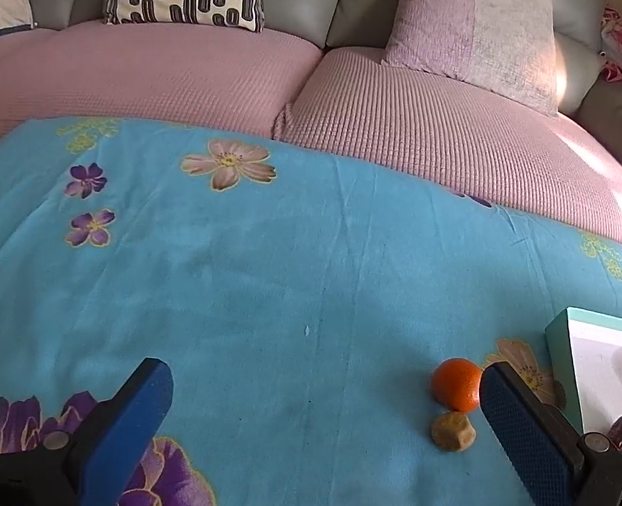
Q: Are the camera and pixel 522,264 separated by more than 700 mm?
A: No.
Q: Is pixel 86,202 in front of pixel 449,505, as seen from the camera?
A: No.
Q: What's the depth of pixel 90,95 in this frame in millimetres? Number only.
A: 416
